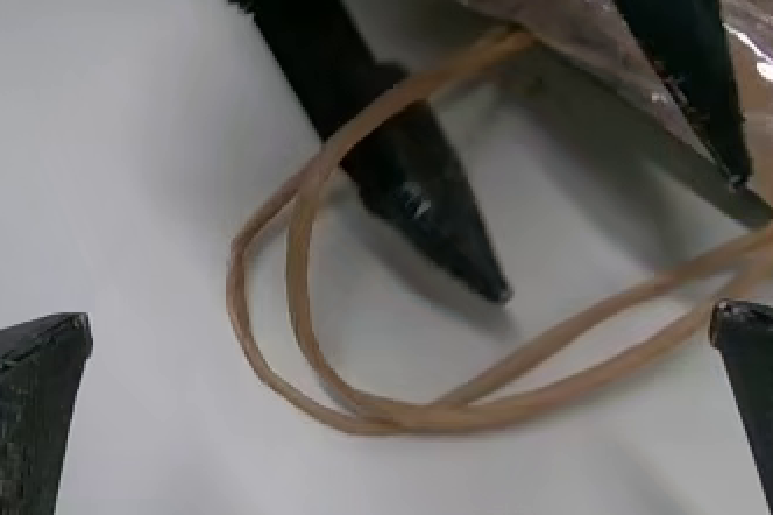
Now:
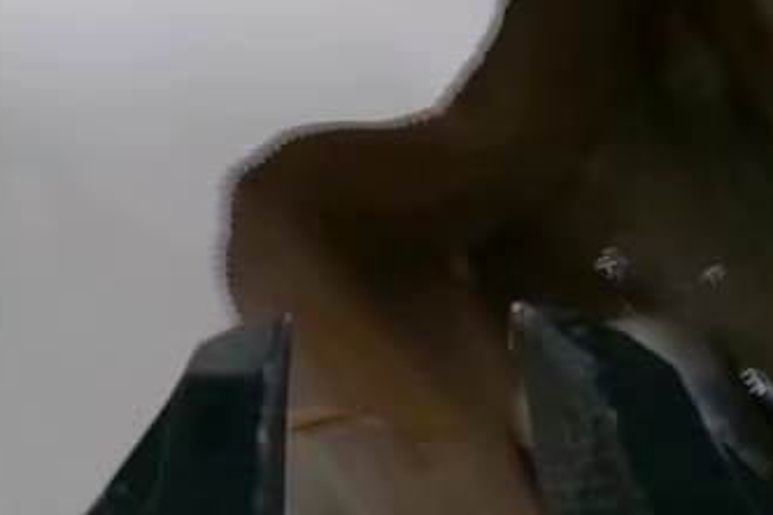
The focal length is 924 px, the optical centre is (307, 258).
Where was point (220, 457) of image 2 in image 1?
on the gripper
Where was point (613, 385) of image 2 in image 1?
on the gripper
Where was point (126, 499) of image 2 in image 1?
on the gripper
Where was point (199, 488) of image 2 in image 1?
on the gripper
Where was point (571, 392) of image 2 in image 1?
on the gripper
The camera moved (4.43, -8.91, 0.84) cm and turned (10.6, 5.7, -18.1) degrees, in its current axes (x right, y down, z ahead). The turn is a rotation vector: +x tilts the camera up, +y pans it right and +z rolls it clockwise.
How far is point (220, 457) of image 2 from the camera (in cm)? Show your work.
Same point in image 1: it moves with the camera, so can't triangulate
Estimated depth ≈ 7.0 cm
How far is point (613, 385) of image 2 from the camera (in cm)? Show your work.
Same point in image 1: it moves with the camera, so can't triangulate
Estimated depth ≈ 7.6 cm
